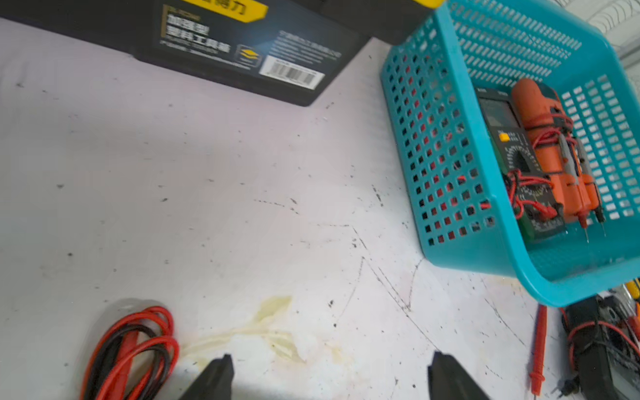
<question>What's the z-distance of the surface at (64, 269) from the camera? Round it.</question>
<answer>7 inches</answer>
<question>Which one is less deep in the scene, the surface at (612, 131) or the surface at (265, 212)?</question>
<answer>the surface at (265, 212)</answer>
<question>What's the camera's distance to the surface at (45, 251)? Round it.</question>
<answer>7 inches</answer>
